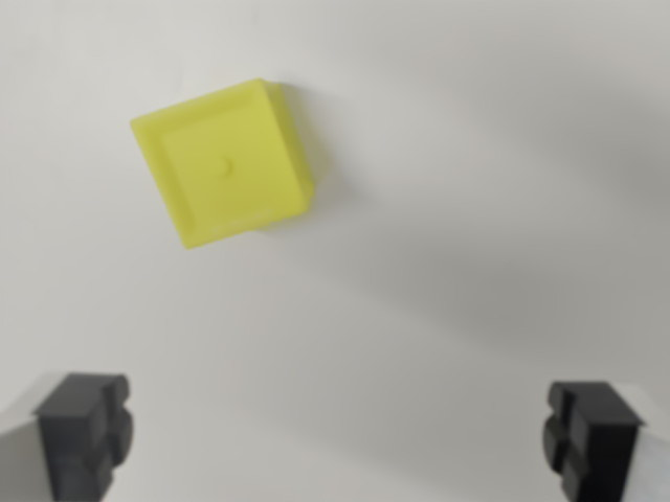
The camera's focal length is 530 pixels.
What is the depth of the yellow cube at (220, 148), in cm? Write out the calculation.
Actual span ≈ 5.4 cm
Endpoints: (203, 96), (247, 229)
Span in pixels = sqrt((247 - 203)^2 + (229 - 96)^2) = 140 px
Distance = focal length * actual span / span in pixels = 530 * 5.4 / 140 = 20.4 cm
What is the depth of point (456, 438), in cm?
30.2
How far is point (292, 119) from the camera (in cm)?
25.6
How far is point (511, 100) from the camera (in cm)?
25.4
